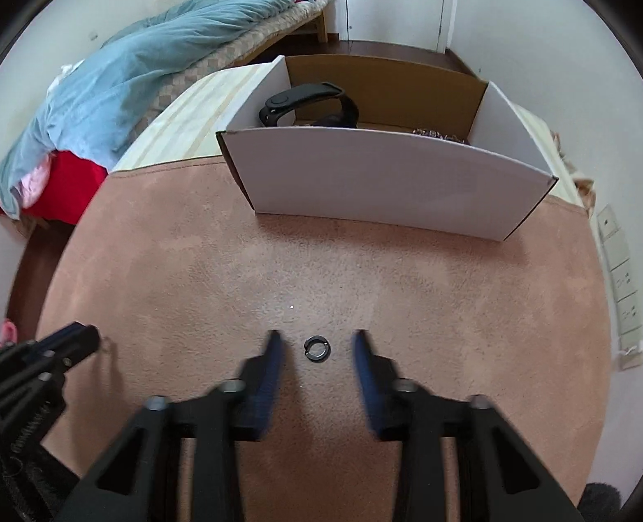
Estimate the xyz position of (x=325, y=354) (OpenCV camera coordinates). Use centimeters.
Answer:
(0.2, 4.8, 12.5)

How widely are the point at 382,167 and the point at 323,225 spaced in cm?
5.9

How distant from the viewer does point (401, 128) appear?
0.669 feet

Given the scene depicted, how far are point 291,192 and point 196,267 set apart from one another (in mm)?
79

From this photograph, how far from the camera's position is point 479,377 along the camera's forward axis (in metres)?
0.113

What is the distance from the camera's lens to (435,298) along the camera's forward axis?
0.136 metres

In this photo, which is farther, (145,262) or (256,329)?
(145,262)

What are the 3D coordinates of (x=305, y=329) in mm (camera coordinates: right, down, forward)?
(-9, 37, 133)

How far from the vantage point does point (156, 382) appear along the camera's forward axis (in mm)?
121

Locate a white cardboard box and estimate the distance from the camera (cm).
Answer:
(385, 186), 12.8 cm

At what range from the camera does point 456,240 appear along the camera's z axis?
0.500 feet

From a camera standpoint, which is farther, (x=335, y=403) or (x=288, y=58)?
(x=288, y=58)

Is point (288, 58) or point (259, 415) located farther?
point (288, 58)

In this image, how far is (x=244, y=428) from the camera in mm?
59

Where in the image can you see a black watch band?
(306,102)

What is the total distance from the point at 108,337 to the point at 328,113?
0.264 meters

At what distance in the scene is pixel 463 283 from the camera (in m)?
0.139

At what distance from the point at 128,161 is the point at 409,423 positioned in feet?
1.169

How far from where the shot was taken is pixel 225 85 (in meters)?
0.289
